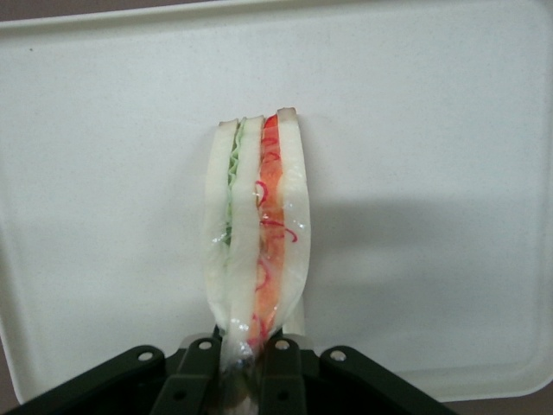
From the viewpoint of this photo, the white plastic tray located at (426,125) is 20.7 cm away.
